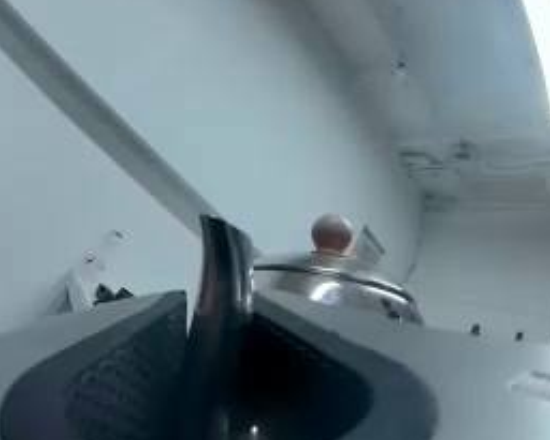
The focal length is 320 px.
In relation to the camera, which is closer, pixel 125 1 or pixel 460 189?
pixel 125 1

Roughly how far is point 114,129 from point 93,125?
0.11 m

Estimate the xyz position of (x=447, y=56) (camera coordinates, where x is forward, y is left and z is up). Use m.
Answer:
(2.088, -1.310, 1.117)

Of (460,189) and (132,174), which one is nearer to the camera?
(132,174)

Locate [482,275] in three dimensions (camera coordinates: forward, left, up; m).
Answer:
(2.772, -1.822, -0.547)

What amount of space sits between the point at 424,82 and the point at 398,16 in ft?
1.84

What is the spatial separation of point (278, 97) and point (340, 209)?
0.95 metres

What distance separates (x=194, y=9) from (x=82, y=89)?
757mm

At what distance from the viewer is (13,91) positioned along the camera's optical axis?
110.4 centimetres

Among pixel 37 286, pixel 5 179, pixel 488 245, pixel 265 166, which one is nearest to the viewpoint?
pixel 5 179

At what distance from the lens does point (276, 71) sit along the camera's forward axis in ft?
6.18

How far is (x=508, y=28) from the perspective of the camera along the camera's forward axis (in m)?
1.72

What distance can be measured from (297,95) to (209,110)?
0.68 meters

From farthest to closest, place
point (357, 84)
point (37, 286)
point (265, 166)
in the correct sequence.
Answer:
point (357, 84)
point (265, 166)
point (37, 286)

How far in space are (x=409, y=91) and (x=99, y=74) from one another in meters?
2.18

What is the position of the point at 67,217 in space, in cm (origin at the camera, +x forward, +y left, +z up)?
(137.2, 98.1, -2.7)

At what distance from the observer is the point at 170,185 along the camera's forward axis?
1.68m

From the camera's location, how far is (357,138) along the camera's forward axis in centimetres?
247.4

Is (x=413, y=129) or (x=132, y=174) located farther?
(x=413, y=129)

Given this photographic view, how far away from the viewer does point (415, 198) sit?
3.15 meters

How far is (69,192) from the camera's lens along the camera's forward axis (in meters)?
1.36

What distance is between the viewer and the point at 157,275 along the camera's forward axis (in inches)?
67.48

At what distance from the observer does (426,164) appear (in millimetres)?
2929
